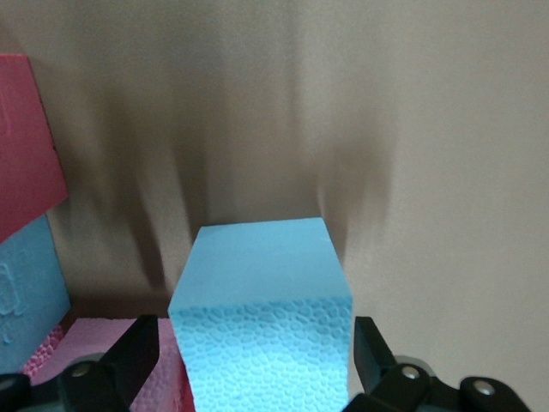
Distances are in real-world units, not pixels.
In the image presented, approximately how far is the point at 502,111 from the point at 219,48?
0.12 m

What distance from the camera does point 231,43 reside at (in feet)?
0.42

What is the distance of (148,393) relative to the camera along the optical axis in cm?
14.3

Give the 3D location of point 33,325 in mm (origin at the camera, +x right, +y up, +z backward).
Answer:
(-109, -52, -148)

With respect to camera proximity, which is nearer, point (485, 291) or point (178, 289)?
point (178, 289)

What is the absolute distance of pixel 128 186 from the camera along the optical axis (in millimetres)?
150

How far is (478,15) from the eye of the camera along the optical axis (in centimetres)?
12.7

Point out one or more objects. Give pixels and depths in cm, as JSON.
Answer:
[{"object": "light blue block", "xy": [262, 291], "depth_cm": 11.2}]

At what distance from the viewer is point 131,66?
130 millimetres

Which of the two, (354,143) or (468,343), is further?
(468,343)

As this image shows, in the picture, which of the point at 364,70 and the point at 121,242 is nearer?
the point at 364,70

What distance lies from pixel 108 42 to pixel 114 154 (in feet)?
0.14

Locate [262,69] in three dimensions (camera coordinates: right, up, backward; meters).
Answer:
(-0.006, 0.056, -0.132)

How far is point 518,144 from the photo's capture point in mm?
148

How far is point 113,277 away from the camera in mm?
169

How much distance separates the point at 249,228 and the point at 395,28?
10.2 centimetres

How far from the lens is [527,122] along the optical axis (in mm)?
144

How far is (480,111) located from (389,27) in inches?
2.14
